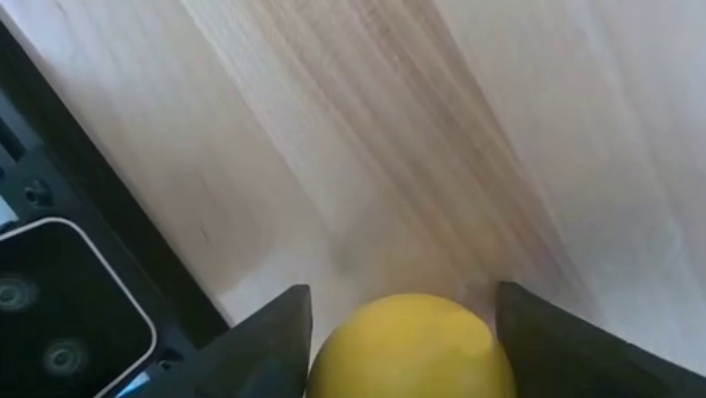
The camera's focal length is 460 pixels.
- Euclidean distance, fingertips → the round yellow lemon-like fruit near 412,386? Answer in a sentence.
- The round yellow lemon-like fruit near 412,386 sits 1.0 inches from the gripper's fingertips.
